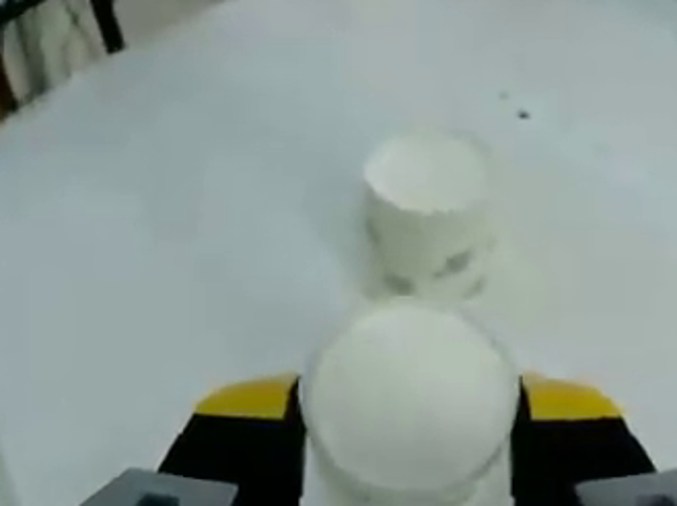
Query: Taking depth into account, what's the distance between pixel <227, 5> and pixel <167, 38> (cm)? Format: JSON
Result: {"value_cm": 12.0}
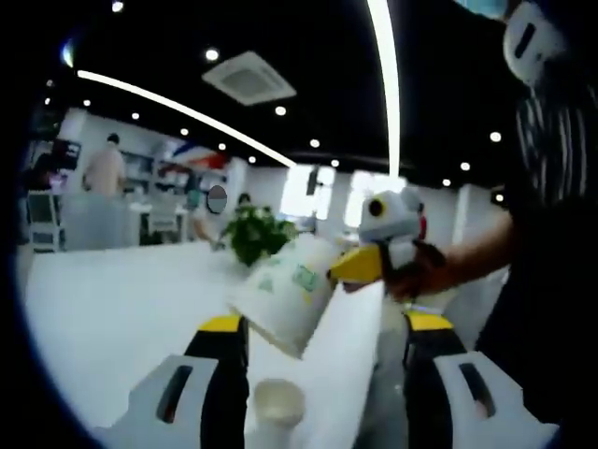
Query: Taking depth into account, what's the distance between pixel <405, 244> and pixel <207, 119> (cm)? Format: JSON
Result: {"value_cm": 431.5}
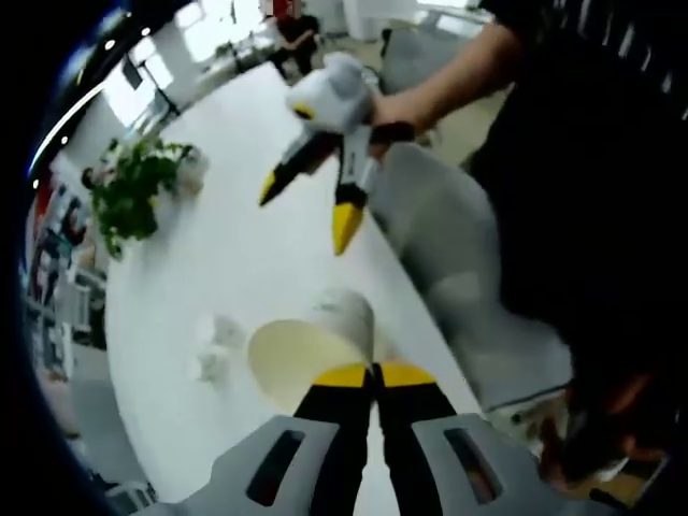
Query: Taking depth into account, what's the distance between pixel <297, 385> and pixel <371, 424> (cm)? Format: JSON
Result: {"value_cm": 28.8}
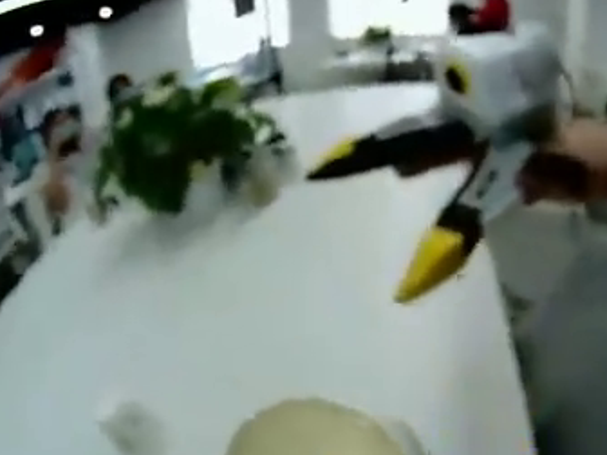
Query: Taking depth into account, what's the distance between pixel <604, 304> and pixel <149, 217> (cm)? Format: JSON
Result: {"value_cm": 96.0}
